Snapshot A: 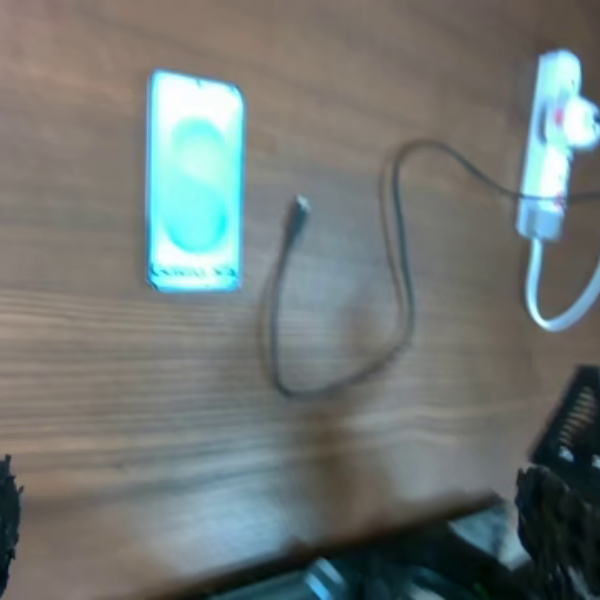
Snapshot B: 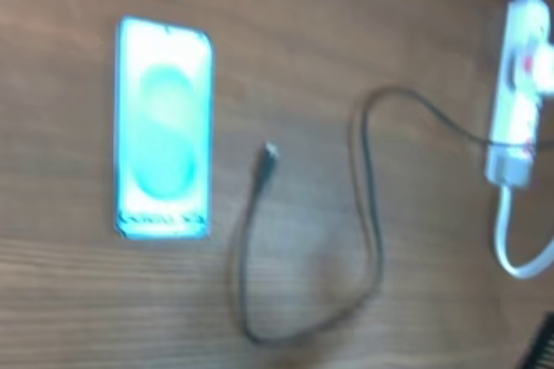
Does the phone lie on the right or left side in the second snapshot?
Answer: left
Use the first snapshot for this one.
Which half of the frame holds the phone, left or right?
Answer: left
